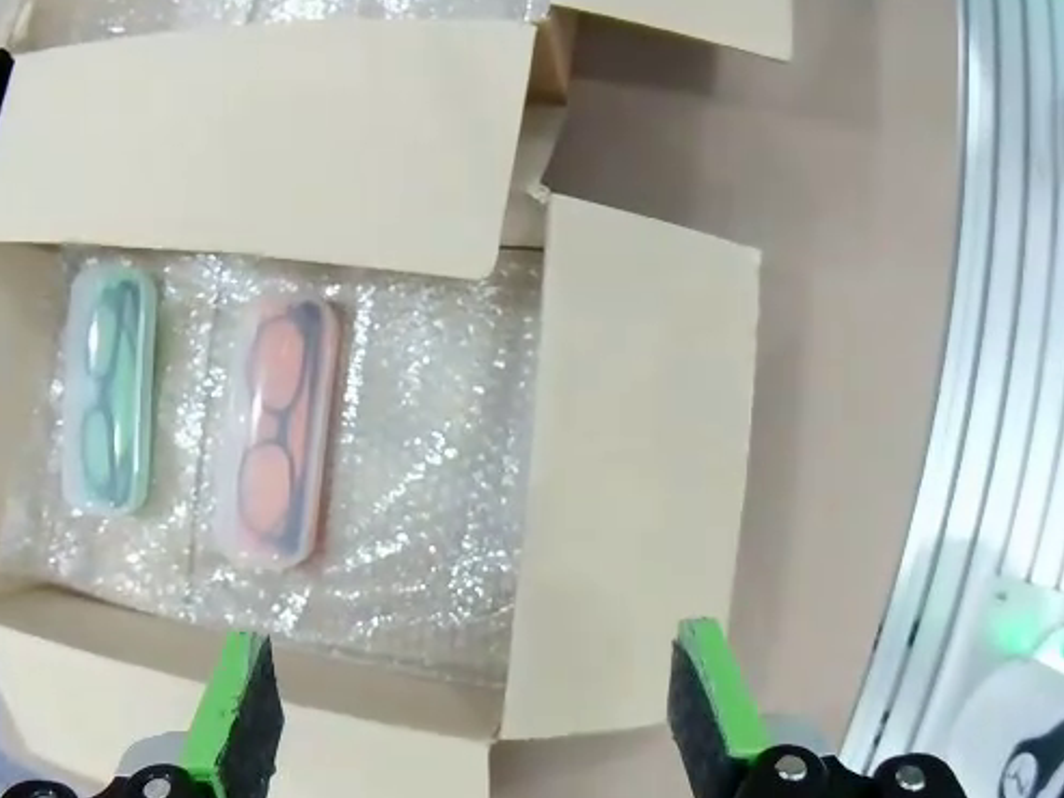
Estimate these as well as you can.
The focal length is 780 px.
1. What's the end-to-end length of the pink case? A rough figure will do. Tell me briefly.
Physically, the pink case is about 167 millimeters in length.
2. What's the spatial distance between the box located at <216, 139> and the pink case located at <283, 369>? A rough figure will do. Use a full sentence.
The actual distance between the box located at <216, 139> and the pink case located at <283, 369> is close to 149 millimeters.
